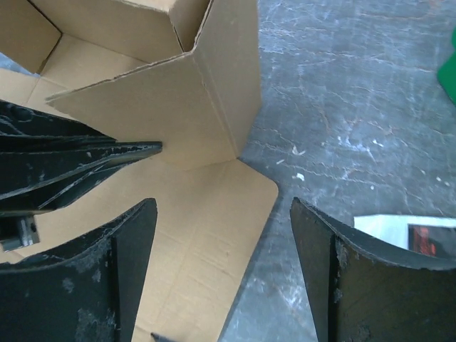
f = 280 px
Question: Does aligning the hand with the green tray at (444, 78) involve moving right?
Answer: Yes

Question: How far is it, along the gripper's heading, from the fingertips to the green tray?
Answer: Approx. 13.7 centimetres

